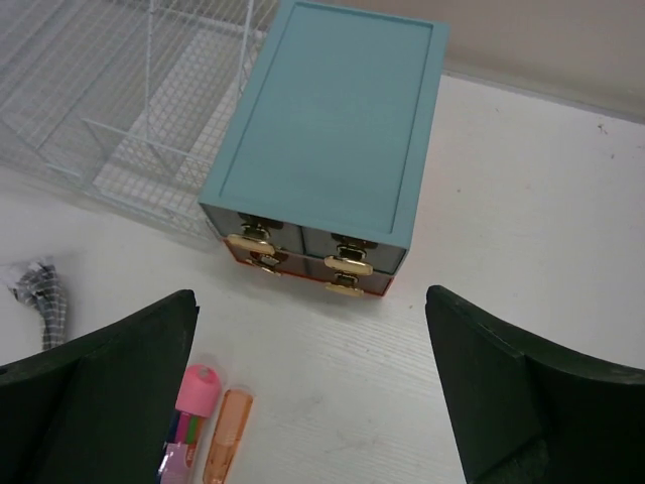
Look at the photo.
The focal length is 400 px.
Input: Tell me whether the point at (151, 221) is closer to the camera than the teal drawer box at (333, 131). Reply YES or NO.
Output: NO
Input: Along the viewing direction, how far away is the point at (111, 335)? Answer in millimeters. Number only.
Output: 99
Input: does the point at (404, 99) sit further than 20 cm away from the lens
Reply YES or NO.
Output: YES
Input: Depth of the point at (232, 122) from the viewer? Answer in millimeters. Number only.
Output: 327
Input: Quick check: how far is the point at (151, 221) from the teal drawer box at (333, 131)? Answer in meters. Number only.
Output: 0.255
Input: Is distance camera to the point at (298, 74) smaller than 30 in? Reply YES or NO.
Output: YES
